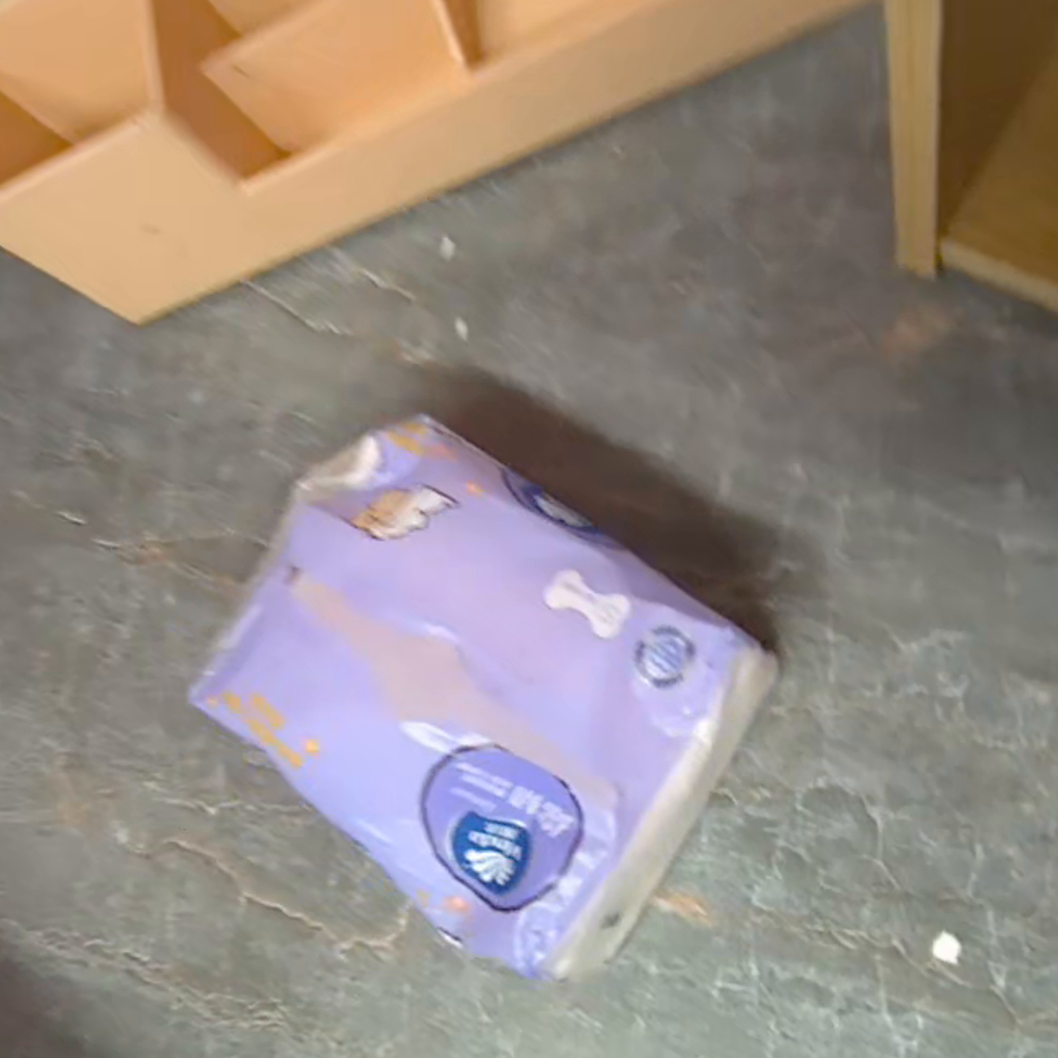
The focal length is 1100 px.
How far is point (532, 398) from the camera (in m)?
0.36
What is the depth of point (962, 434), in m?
0.31
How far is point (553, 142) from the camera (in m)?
0.37
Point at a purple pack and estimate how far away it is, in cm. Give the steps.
Position in the image: (465, 668)
Edges: (267, 555), (681, 842)
Size in pixels = √((681 − 267)² + (842 − 555)²) = 504 px
Actual size ≈ 14.1 cm
Distance = focal length × actual size / size in pixels = 1100 × 14.1 / 504 = 30.8 cm
